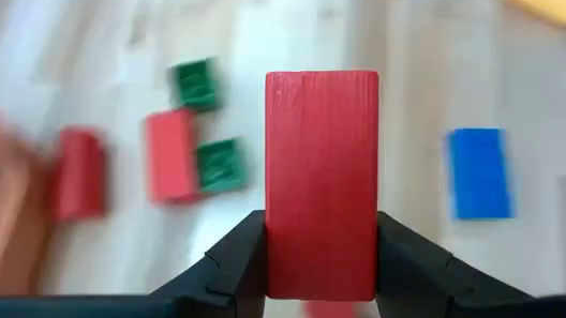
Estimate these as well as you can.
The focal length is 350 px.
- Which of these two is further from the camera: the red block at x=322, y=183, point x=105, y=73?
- Point x=105, y=73
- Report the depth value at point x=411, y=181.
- 25.8 cm
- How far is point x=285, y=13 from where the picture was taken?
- 29.7 cm
